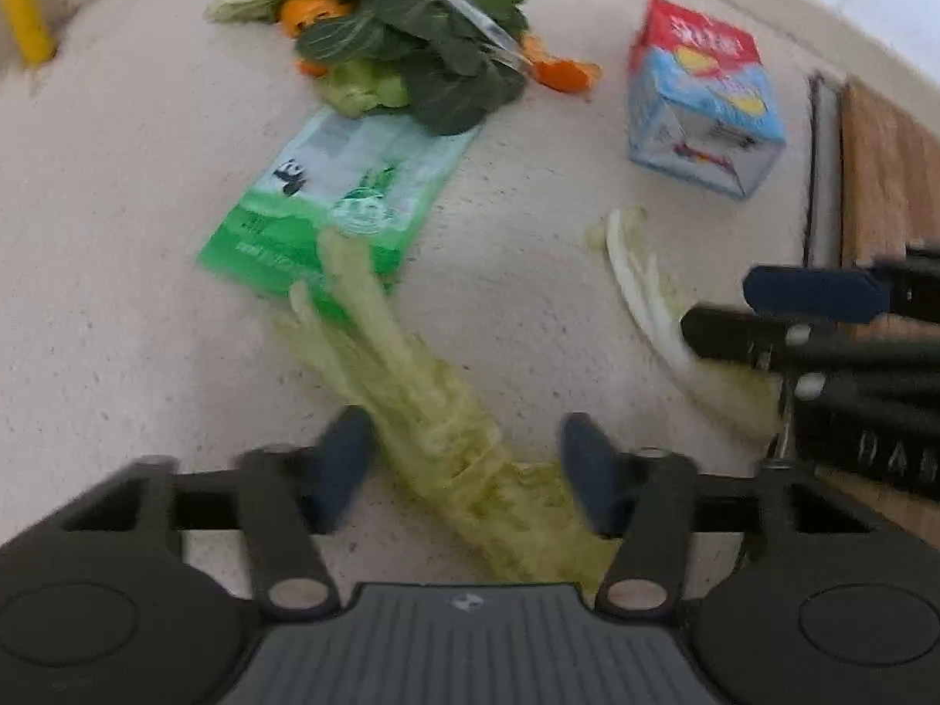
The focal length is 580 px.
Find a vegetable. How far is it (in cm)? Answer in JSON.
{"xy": [515, 511], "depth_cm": 14.6}
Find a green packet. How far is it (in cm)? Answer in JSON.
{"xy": [369, 177], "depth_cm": 21.7}
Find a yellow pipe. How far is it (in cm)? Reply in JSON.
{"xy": [26, 20], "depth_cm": 22.5}
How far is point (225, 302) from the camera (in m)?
0.184
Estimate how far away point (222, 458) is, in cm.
15.5
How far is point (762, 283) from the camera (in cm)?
18.3
